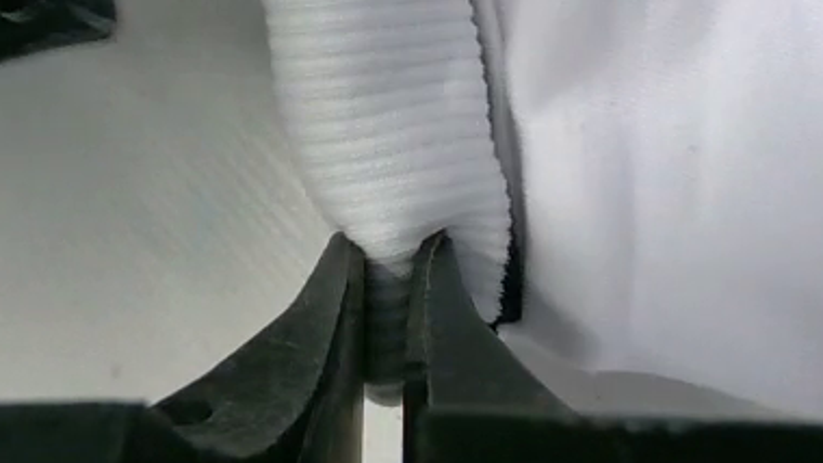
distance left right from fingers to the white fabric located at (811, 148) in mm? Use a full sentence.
The side offset from the fingertips to the white fabric located at (811, 148) works out to 68 millimeters right.
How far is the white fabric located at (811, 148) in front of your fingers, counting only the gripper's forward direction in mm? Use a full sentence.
The approach-axis offset between the TCP and the white fabric located at (811, 148) is 8 millimeters.
